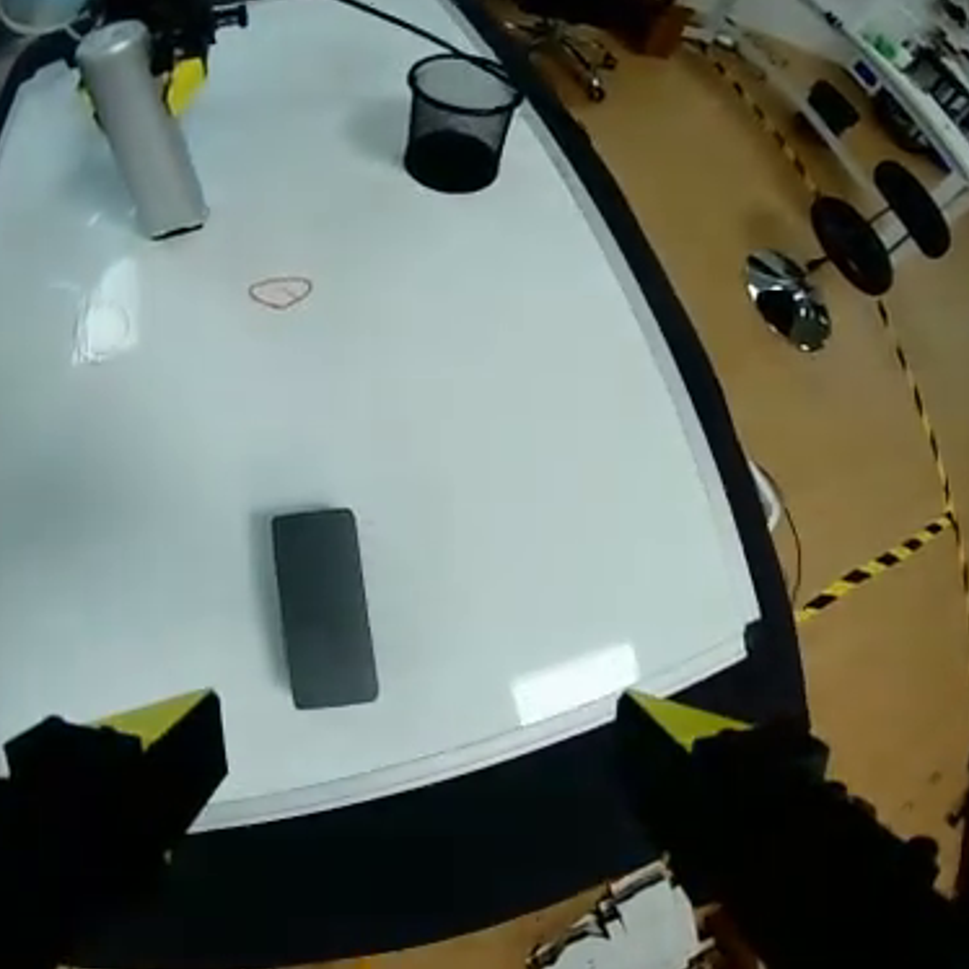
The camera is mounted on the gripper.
Input: What is the true length of the dark grey rectangular block eraser, not its size in pixels? Round it. Write numbers in words.
Output: eleven centimetres
Input: What does the dark grey rectangular block eraser measure across? Round it. Write numbers in words.
Output: five centimetres
Input: For this image, determine the depth of the dark grey rectangular block eraser. Round it. Write numbers in words.
Output: thirty centimetres
